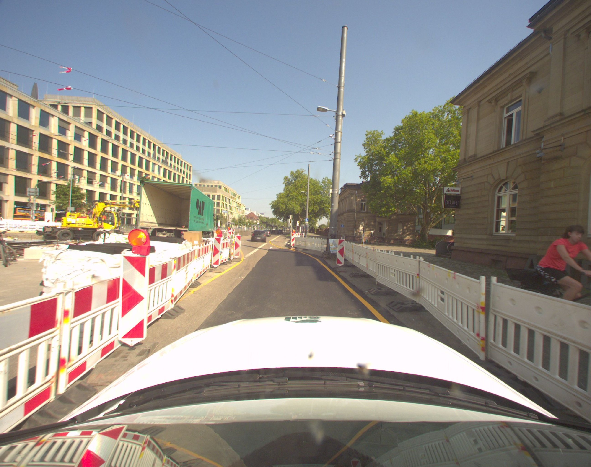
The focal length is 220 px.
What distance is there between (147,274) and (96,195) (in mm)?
59297

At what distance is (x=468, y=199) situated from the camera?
43.1 feet

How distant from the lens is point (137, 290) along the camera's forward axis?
2722mm

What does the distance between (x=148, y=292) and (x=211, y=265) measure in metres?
5.91

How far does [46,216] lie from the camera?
104 ft

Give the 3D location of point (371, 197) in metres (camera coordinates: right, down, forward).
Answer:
(11.30, -5.42, 34.80)

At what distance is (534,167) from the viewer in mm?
9538

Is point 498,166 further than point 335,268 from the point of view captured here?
Yes

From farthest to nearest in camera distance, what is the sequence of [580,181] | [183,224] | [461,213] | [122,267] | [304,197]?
1. [304,197]
2. [183,224]
3. [461,213]
4. [580,181]
5. [122,267]

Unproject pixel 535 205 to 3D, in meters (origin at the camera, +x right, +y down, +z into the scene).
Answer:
(10.09, -1.11, 9.45)

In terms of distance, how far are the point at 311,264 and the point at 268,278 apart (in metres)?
2.83

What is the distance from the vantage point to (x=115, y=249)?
11.3 metres

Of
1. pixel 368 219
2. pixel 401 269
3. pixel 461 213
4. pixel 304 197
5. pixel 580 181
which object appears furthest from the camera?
pixel 304 197

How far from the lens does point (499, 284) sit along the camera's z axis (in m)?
2.61

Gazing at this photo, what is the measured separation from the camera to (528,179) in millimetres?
9798

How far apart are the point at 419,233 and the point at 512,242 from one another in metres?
33.8

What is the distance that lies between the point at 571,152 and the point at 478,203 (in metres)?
4.69

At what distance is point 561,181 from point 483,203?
13.1 ft

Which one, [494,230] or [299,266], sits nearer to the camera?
[299,266]

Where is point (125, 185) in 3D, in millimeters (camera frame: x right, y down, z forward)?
(-41993, -11189, 53394)

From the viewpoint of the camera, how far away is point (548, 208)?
27.9ft

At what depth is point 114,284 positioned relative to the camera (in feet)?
8.81
